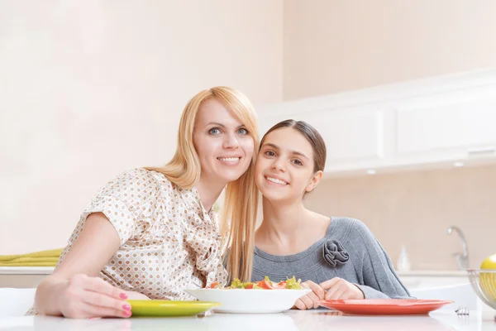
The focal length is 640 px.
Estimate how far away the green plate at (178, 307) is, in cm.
100.3
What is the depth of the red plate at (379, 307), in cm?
112.8
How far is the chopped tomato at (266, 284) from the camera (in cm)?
121.6
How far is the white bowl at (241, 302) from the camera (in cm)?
114.6
